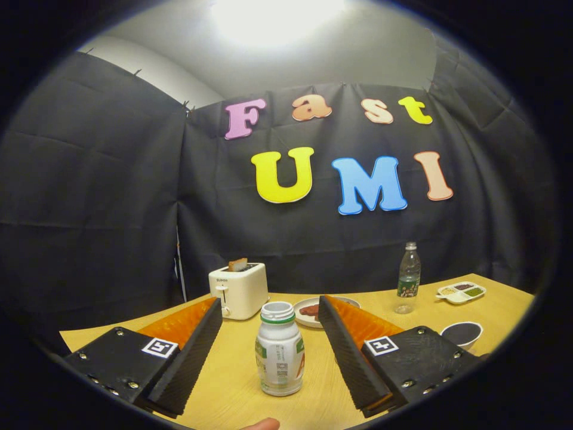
Check whether the distance from the camera to the spot at x=119, y=172 is below 100 cm. Write 1 for yes and 0 for no.
=> 1
How far away does the spot at x=336, y=246 sit from the point where this was shot (cm)? Leave out the unit.
=> 73.9
How far does the spot at x=119, y=172 sit from the spot at x=315, y=359 (cm)? Leave out the unit.
=> 98.6
depth check: the spot at x=206, y=267 beyond the spot at x=442, y=215? Write 1 for yes and 0 for no.
=> 1
From where this photo was taken, how far away is the spot at x=315, y=359 (cm)? Leave out the unit.
=> 24.5
